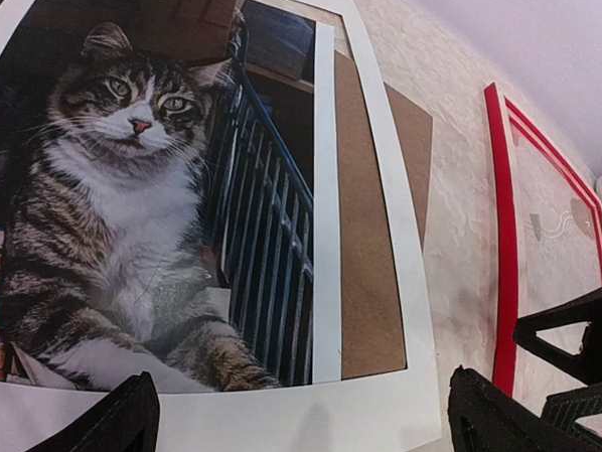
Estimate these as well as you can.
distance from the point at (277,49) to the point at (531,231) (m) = 0.307
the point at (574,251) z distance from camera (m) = 0.376
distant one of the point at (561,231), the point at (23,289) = point at (561,231)
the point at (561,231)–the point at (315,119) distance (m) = 0.360
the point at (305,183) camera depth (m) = 0.205
